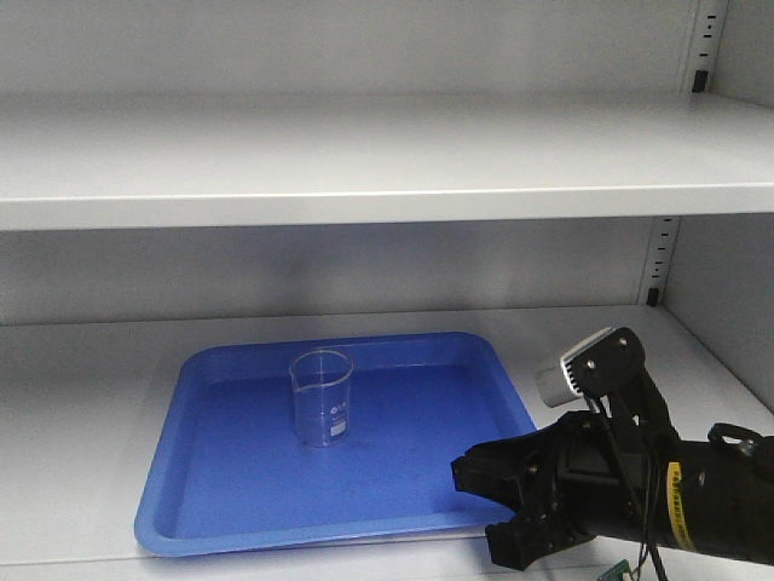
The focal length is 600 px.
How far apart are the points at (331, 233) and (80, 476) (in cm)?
38.3
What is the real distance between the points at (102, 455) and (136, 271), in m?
0.27
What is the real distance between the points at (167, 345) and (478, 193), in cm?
50.1
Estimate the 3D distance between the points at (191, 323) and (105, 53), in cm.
32.3
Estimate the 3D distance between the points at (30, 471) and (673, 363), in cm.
66.7
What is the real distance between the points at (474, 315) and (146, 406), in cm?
40.6
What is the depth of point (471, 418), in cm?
59.2
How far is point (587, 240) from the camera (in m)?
0.78
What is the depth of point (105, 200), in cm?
33.9
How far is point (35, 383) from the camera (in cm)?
64.3
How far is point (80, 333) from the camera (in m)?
0.74
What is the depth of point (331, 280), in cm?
77.5
